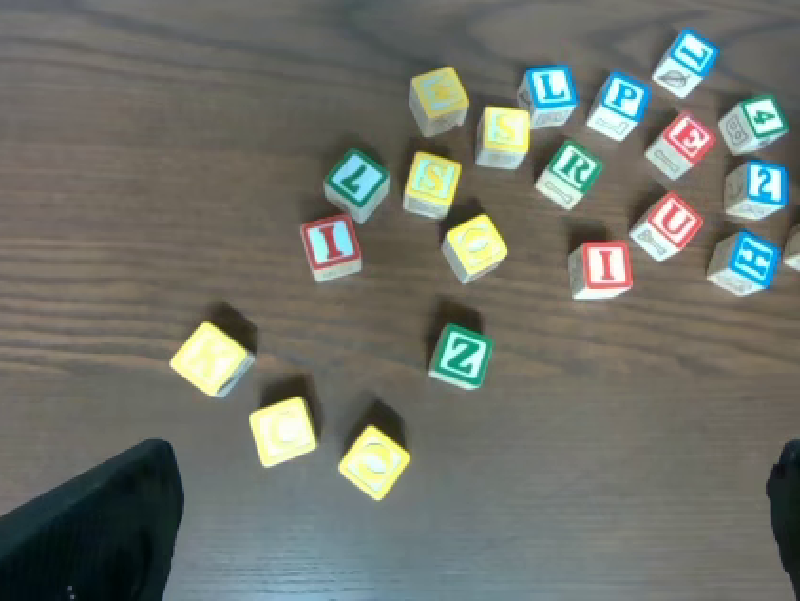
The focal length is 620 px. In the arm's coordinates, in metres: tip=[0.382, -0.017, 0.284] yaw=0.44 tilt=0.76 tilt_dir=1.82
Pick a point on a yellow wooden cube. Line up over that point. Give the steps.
Yellow wooden cube: pixel (282, 426)
Going straight down, the gripper lands at: (384, 451)
Offset right in the image ≈ -0.056 m
Offset up in the image ≈ 0.013 m
Image right, in the arm's axes = (cos(yaw), sin(yaw)) = (cos(0.44), sin(0.44)) = (0.905, 0.426)
Image up, in the arm's axes = (-sin(yaw), cos(yaw)) = (-0.426, 0.905)
Move = offset right × image right + offset up × image up = -0.056 × (0.905, 0.426) + 0.013 × (-0.426, 0.905) = (-0.056, -0.012) m
Goal = tip + move = (0.382, -0.017) + (-0.056, -0.012) = (0.326, -0.029) m
Distance to move = √((-0.056)² + (-0.012)²) = 0.057 m
Lined up before the move (within 0.02 m)? 0.057 ≥ 0.02, so no
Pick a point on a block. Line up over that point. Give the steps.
Block: pixel (375, 461)
Going straight down, the gripper lands at: (384, 451)
Offset right in the image ≈ -0.004 m
Offset up in the image ≈ -0.005 m
Image right, in the arm's axes = (cos(yaw), sin(yaw)) = (cos(0.44), sin(0.44)) = (0.905, 0.426)
Image up, in the arm's axes = (-sin(yaw), cos(yaw)) = (-0.426, 0.905)
Move = offset right × image right + offset up × image up = -0.004 × (0.905, 0.426) + (-0.005) × (-0.426, 0.905) = (-0.001, -0.006) m
Goal = tip + move = (0.382, -0.017) + (-0.001, -0.006) = (0.381, -0.023) m
Distance to move = √((-0.001)² + (-0.006)²) = 0.006 m
Lined up before the move (within 0.02 m)? 0.006 < 0.02, so yes
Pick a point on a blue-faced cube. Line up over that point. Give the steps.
Blue-faced cube: pixel (548, 97)
Going straight down, the gripper lands at: (384, 451)
Offset right in the image ≈ 0.098 m
Offset up in the image ≈ 0.227 m
Image right, in the arm's axes = (cos(yaw), sin(yaw)) = (cos(0.44), sin(0.44)) = (0.905, 0.426)
Image up, in the arm's axes = (-sin(yaw), cos(yaw)) = (-0.426, 0.905)
Move = offset right × image right + offset up × image up = 0.098 × (0.905, 0.426) + 0.227 × (-0.426, 0.905) = (-0.008, 0.247) m
Goal = tip + move = (0.382, -0.017) + (-0.008, 0.247) = (0.374, 0.230) m
Distance to move = √((-0.008)² + 0.247²) = 0.247 m
Lined up before the move (within 0.02 m)? 0.247 ≥ 0.02, so no
